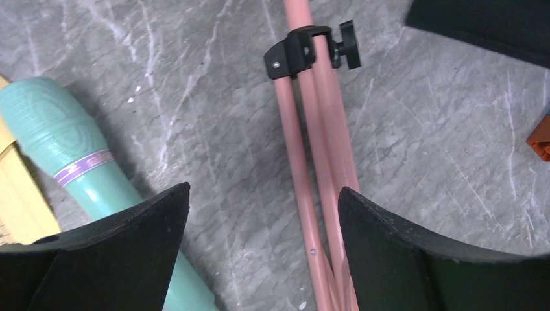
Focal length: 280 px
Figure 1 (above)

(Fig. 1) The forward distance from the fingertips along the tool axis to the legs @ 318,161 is 5 centimetres.
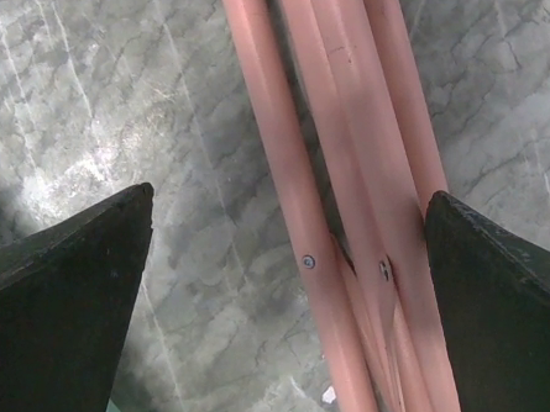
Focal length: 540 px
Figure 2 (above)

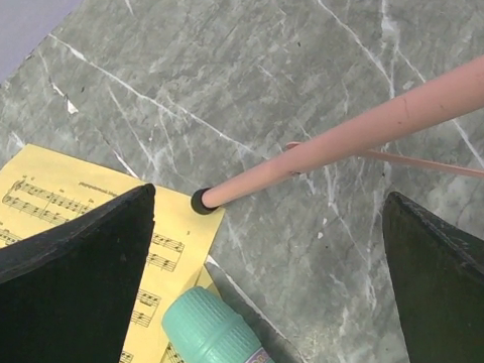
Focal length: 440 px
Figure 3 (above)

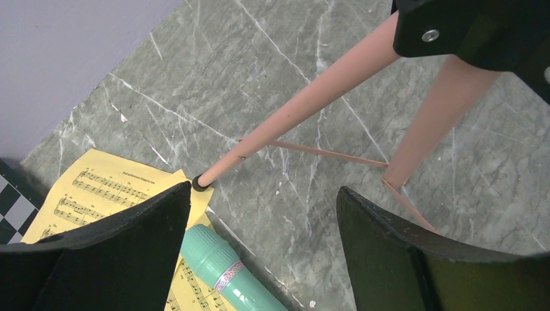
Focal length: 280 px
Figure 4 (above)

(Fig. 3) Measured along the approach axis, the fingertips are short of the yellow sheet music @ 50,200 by 11 centimetres.
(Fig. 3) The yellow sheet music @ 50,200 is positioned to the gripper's left.
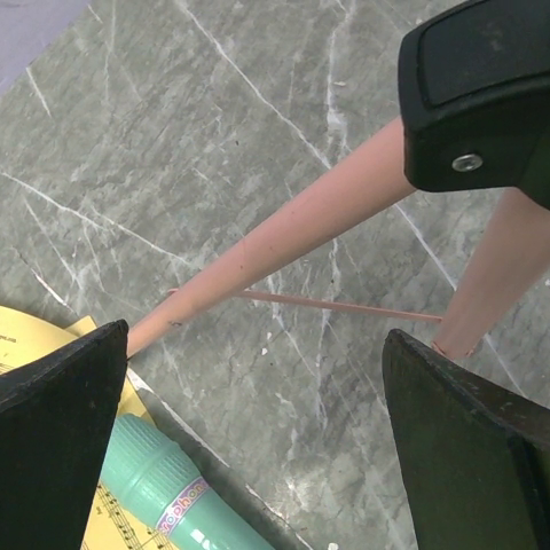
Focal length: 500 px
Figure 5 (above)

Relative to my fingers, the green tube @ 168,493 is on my left.
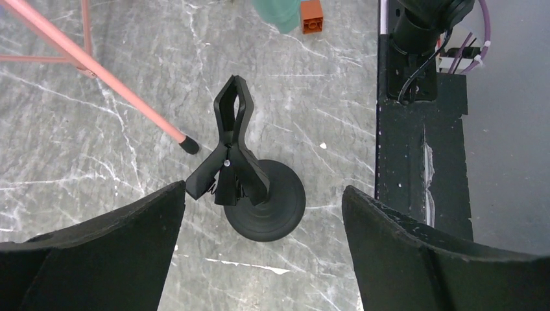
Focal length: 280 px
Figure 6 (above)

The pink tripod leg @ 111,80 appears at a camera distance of 32 centimetres.
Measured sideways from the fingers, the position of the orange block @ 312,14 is 6 centimetres right.
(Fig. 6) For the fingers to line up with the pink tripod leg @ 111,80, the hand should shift 19 centimetres left.
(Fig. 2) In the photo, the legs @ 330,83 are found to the right of the gripper.
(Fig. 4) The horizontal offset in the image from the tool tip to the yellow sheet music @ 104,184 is 22 centimetres left.
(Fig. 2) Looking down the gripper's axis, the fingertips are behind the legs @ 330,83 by 3 centimetres.
